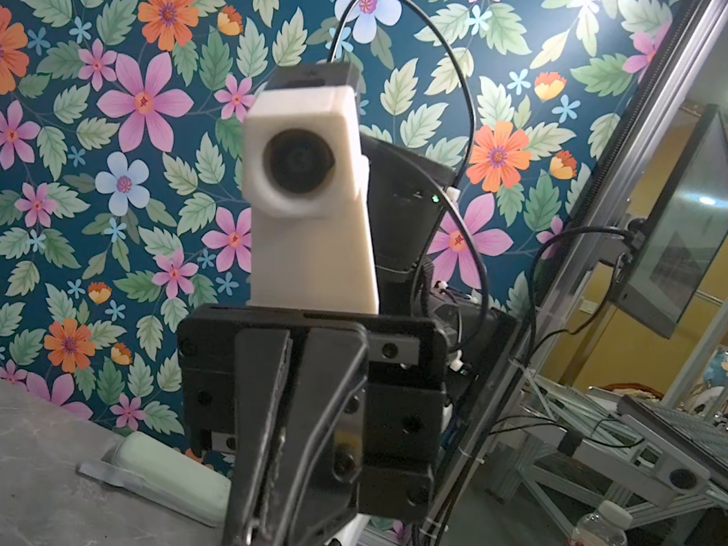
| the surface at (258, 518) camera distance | 10.4 cm |
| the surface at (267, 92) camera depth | 14.3 cm |
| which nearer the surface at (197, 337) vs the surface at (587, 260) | the surface at (197, 337) |
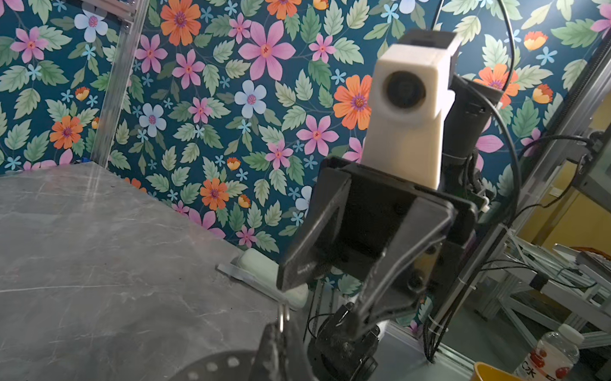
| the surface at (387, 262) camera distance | 13.8 cm |
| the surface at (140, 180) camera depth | 82.7 cm |
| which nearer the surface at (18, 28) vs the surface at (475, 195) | the surface at (475, 195) |
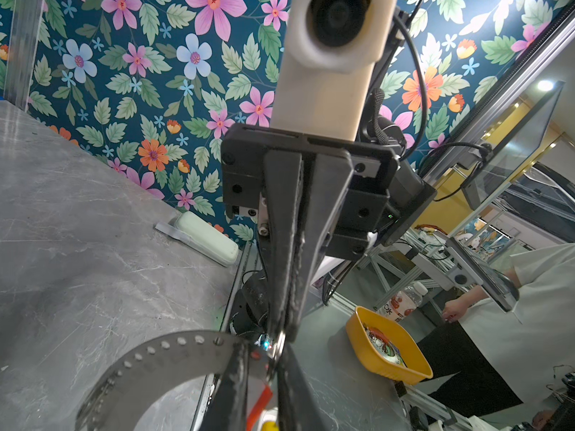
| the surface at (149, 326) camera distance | 37.6 cm |
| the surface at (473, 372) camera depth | 107.1 cm |
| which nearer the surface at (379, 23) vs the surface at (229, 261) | the surface at (379, 23) |
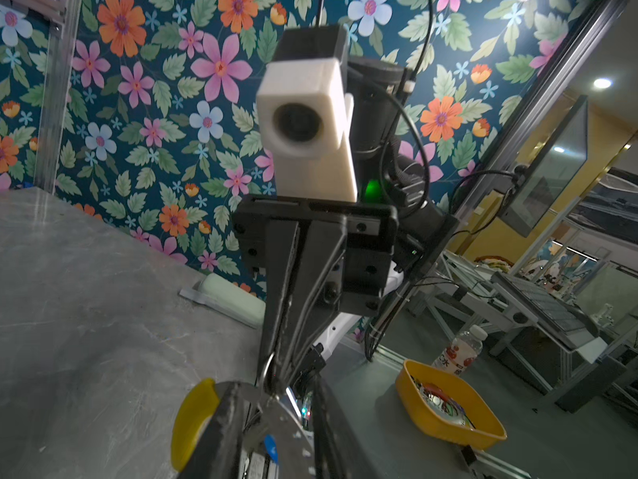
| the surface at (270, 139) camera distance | 12.0 cm |
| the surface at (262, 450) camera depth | 19.6 cm |
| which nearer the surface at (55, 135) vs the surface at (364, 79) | the surface at (364, 79) |
